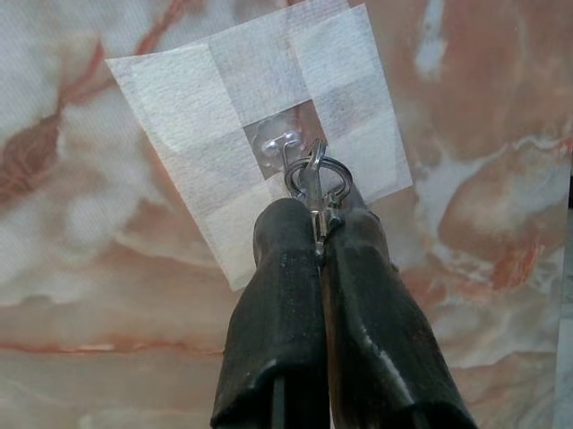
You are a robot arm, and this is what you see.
Operator: Let me know the depth of the small hook at 284,143. Roughly is fine. Spell it out.
Robot: five inches
Operator: quick check: the spot at pixel 444,91 or the spot at pixel 474,307 closer to cam?
Robot: the spot at pixel 444,91
Operator: Estimate how far from the lens the spot at pixel 455,13 is. Roughly is fine. Spell it out.
Robot: six inches
Operator: Need to know the nearer one: the spot at pixel 109,67 or the spot at pixel 419,104.
Robot: the spot at pixel 109,67
Operator: How far away does the spot at pixel 141,288 sit from the point where this was shot? Roughly is fine. Spell it out.
Robot: six inches
